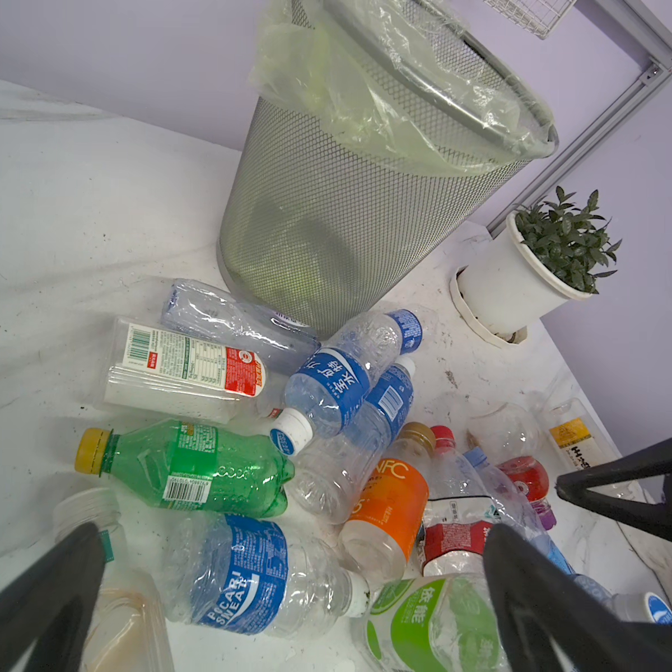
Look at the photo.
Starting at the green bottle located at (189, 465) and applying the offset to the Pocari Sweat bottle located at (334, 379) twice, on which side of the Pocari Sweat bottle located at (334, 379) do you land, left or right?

right

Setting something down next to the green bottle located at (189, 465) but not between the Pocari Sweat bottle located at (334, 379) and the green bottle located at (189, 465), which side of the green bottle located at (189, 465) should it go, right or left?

left

